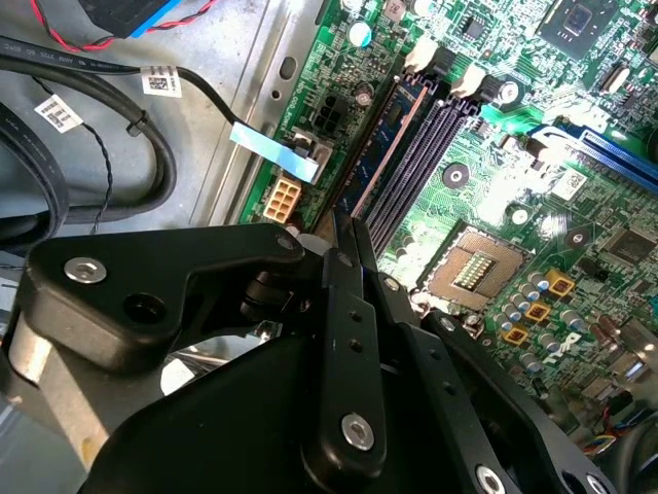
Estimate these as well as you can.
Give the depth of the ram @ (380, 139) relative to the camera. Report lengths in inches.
5.9in

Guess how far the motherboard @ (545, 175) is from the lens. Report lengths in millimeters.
185mm

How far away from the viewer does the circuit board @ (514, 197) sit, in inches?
7.5in

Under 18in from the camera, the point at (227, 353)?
yes

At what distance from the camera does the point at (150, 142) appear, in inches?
7.2in

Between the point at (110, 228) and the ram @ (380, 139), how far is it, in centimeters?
14.2cm

